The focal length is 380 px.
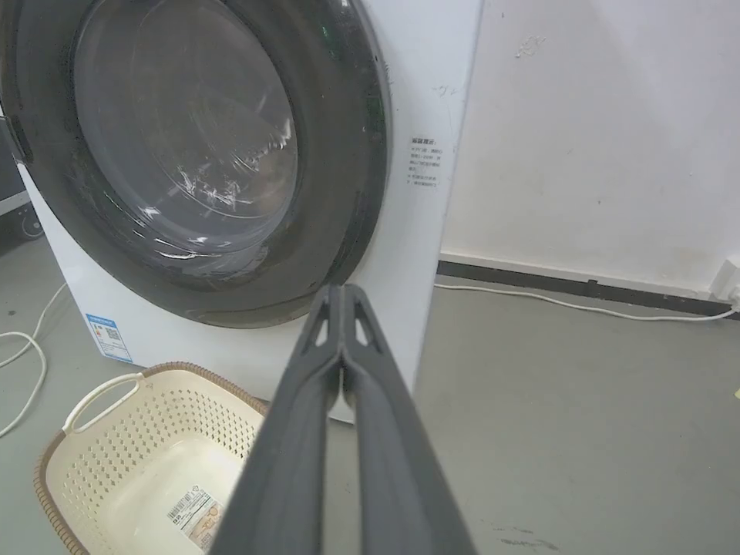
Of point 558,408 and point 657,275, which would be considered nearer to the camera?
point 558,408

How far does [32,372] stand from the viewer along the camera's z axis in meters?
0.694

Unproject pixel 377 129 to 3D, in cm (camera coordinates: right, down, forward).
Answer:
(0.6, -12.6, 32.0)

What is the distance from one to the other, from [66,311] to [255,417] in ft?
2.281

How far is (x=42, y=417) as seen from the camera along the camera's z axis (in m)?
0.617

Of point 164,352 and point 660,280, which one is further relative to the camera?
point 660,280

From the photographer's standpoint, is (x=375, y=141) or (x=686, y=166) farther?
(x=686, y=166)

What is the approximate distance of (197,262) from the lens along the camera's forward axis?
483 mm

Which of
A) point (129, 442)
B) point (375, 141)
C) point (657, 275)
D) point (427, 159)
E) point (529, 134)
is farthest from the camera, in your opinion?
point (657, 275)

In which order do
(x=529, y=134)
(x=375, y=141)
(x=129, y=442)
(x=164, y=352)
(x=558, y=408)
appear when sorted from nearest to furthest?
1. (x=375, y=141)
2. (x=129, y=442)
3. (x=164, y=352)
4. (x=558, y=408)
5. (x=529, y=134)

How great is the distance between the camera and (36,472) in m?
0.395

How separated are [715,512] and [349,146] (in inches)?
29.62

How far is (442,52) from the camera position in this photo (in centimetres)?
31.9

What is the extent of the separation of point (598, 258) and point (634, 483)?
517 mm

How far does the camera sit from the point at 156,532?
1.600ft

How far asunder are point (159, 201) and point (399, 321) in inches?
15.01

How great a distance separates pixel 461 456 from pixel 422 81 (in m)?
0.569

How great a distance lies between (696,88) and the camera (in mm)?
736

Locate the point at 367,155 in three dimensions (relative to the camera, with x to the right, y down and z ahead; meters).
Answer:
(-0.003, -0.106, 0.329)

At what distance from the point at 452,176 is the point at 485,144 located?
0.559 m

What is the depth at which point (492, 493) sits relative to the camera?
58.9 centimetres

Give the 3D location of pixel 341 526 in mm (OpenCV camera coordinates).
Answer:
(-40, 352, 527)

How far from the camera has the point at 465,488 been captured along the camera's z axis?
59.1 cm
